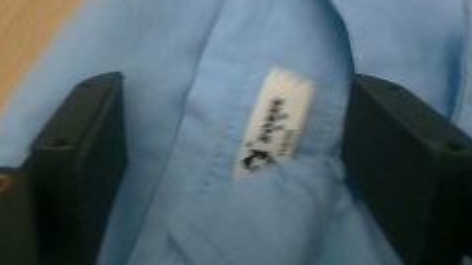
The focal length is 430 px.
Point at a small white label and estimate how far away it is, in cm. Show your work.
Pixel: (277, 118)
Opposite edges: (249, 118), (299, 136)
Apparent span = √((299 − 249)² + (136 − 118)²) = 53 px
Real span ≈ 1.3 cm
Distance from the camera = focal length × real span ÷ apparent span = 430 × 1.3 ÷ 53 = 10.5 cm
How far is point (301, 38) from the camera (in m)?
0.118
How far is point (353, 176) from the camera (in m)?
0.095
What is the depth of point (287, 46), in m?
0.117
